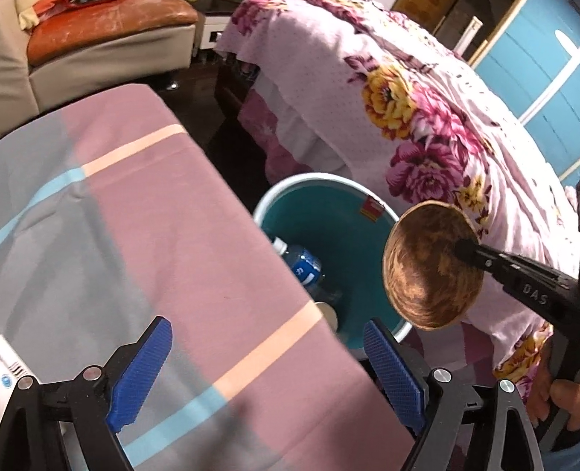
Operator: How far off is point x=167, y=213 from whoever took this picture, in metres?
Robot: In this image, the depth of point x=167, y=213 is roughly 0.185 metres.
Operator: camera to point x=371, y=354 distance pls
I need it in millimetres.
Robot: Relative to the camera, point x=371, y=354 sits at a depth of 103 millimetres.
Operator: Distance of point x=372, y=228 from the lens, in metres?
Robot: The distance from the camera to point x=372, y=228 is 0.385 metres.
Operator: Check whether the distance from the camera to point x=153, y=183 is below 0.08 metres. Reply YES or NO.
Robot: NO
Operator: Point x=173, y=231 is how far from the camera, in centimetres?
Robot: The range from the camera to point x=173, y=231 is 18.0 centimetres.
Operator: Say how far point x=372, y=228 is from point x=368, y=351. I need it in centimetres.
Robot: From point x=372, y=228 to point x=368, y=351 it is 29.8 centimetres.
